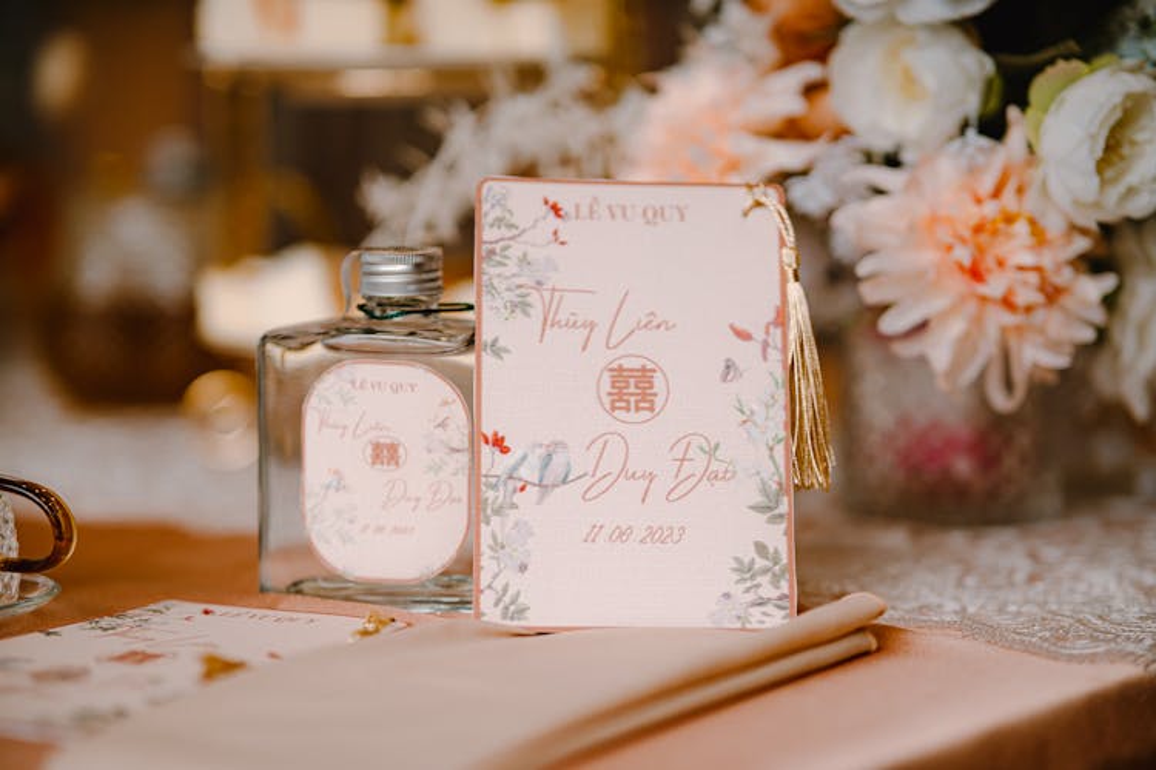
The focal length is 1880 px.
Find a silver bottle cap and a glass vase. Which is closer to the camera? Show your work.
Silver bottle cap: pixel (399, 271), depth ≈ 64.0 cm
Glass vase: pixel (939, 444), depth ≈ 79.7 cm
Compare the depths: 64.0 < 79.7
Closer to the camera: silver bottle cap
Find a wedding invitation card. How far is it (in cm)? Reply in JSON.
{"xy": [629, 407], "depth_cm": 62.7}
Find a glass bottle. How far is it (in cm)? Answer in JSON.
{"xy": [372, 442], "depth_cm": 64.3}
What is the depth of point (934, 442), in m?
0.797
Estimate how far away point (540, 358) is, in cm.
62.8
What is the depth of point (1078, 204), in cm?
69.9
